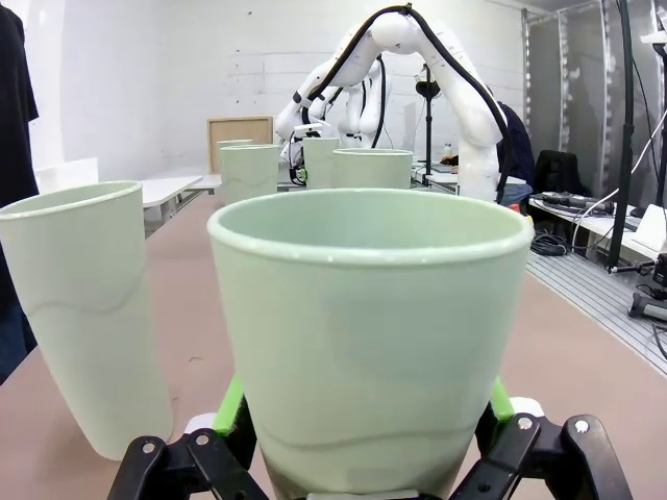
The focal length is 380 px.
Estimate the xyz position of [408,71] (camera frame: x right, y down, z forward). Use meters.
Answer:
(0.645, -1.696, 3.089)

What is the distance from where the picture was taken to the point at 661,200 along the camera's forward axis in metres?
1.096

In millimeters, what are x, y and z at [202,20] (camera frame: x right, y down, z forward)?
(-1296, -2310, 2990)

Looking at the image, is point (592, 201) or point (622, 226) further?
point (592, 201)

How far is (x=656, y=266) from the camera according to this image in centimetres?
65.5

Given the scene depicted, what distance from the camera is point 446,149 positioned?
3135 millimetres

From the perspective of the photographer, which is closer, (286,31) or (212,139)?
(212,139)

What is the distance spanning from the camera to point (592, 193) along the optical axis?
283.4 cm

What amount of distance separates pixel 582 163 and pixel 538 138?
718mm

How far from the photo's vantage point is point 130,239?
6.60 inches

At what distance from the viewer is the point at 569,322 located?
0.352m

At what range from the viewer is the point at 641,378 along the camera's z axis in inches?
9.67

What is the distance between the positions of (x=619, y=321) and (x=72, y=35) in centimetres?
243.9

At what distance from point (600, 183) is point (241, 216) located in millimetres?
3580

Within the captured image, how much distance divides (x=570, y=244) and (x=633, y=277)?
255 mm

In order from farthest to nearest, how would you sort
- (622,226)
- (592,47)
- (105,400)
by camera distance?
(592,47) > (622,226) > (105,400)

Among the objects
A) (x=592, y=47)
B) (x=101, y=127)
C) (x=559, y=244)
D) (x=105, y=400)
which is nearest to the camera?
(x=105, y=400)

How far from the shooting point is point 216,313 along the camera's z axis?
383 mm

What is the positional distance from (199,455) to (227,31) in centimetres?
389.3

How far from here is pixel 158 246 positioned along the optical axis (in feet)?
1.981

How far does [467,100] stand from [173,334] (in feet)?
2.743

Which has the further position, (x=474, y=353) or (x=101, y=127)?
(x=101, y=127)

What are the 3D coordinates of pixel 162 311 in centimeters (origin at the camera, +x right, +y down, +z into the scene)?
(-19.2, 5.8, 38.2)
